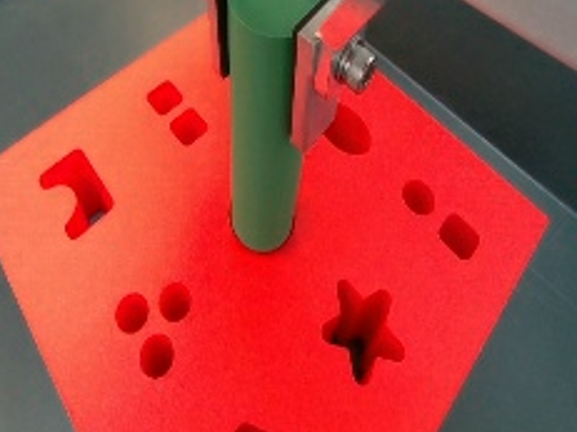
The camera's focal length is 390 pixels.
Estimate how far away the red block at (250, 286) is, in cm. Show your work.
Real size ≈ 23.1 cm
Opposite edges: (68, 411), (460, 144)
Size in the image = √((460 − 68)² + (411 − 144)²) = 474 px
Distance from the camera = focal length × real size ÷ size in the image = 390 × 23.1 ÷ 474 = 19.0 cm
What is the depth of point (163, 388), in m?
0.165
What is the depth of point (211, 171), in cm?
21.9
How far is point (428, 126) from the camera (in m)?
0.239
